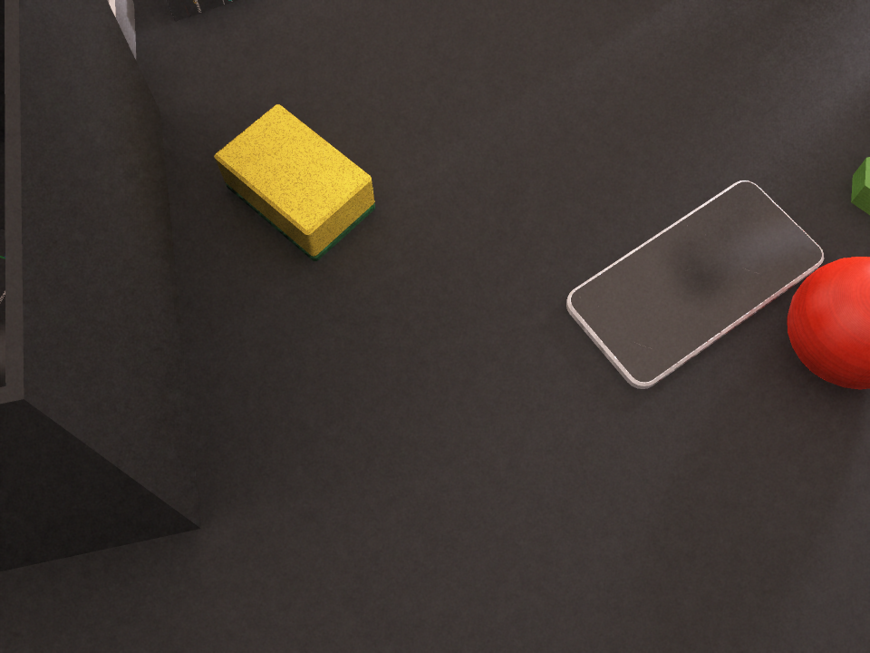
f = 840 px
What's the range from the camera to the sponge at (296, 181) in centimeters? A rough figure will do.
53
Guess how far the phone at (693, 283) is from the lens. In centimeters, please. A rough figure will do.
53
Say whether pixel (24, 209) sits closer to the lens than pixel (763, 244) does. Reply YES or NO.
YES
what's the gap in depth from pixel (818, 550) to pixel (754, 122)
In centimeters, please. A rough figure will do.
12
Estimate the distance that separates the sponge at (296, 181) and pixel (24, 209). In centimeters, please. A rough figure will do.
23
